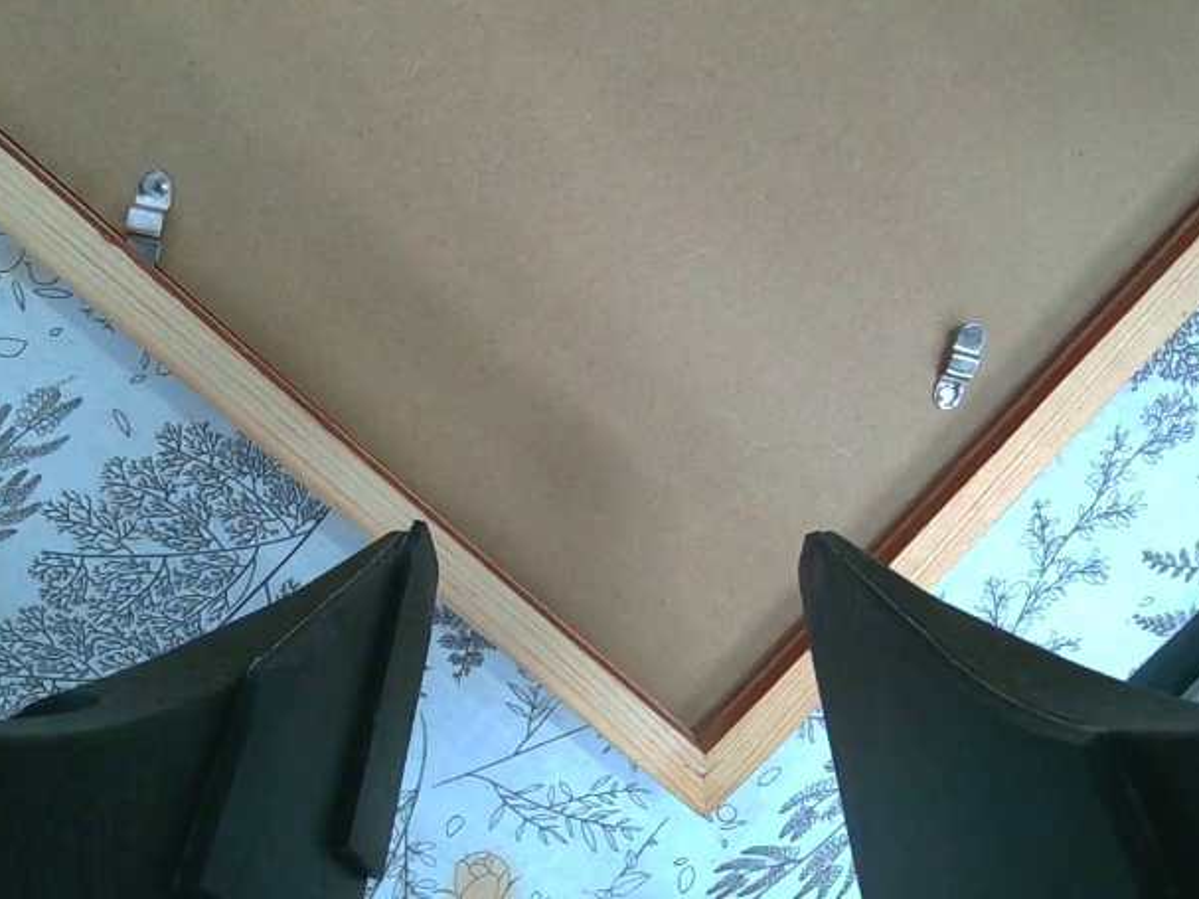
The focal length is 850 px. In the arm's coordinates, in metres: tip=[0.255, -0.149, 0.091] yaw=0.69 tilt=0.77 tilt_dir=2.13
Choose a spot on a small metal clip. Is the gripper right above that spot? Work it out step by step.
Small metal clip: pixel (966, 346)
Going straight down, the gripper lands at: (585, 476)
Offset right in the image ~ 0.103 m
Offset up in the image ~ 0.033 m
Image right, in the arm's axes = (cos(yaw), sin(yaw)) = (cos(0.69), sin(0.69)) = (0.771, 0.637)
Image up, in the arm's axes = (-sin(yaw), cos(yaw)) = (-0.637, 0.771)
Move = offset right * image right + offset up * image up = 0.103 * (0.771, 0.637) + 0.033 * (-0.637, 0.771) = (0.058, 0.091) m
Target = tip + move = (0.255, -0.149) + (0.058, 0.091) = (0.313, -0.058) m
Distance to move = sqrt(0.058**2 + 0.091**2) = 0.108 m
Lined up (within 0.02 m)? 0.108 >= 0.02, so no
